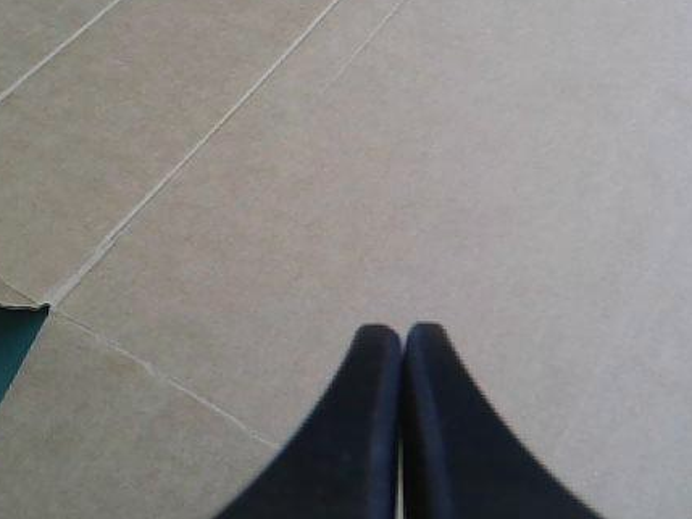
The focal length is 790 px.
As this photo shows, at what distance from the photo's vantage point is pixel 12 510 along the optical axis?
0.27 meters

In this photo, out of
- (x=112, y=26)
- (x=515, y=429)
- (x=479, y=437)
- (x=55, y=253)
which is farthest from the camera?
(x=112, y=26)

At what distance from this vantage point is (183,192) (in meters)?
0.33

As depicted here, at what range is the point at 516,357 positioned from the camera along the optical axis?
0.916 feet

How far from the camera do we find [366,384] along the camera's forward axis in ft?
0.33

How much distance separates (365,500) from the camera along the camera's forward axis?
0.08 meters

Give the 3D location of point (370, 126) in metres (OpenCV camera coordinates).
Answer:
(0.010, -0.057, 0.339)

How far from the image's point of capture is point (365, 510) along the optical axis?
0.07 metres

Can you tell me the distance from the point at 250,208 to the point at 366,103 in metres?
0.07

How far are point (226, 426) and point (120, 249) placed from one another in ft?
0.29

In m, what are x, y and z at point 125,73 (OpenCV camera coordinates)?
(-0.102, -0.086, 0.369)

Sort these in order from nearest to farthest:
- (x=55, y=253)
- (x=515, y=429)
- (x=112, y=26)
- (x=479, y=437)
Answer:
(x=479, y=437) < (x=515, y=429) < (x=55, y=253) < (x=112, y=26)

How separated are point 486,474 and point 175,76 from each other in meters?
0.32

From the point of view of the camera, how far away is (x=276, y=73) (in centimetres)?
36.0

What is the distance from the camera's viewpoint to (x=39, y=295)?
0.31 m

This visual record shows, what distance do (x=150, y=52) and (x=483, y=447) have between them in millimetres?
329

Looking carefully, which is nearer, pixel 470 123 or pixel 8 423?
pixel 8 423

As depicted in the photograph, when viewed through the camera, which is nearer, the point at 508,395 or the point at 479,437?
the point at 479,437

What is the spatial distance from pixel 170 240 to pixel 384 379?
230mm

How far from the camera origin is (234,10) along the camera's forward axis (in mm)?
385

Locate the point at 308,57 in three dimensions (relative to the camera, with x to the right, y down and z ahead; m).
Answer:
(-0.017, -0.094, 0.364)

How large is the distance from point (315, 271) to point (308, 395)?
4.8 centimetres

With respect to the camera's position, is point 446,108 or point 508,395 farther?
point 446,108
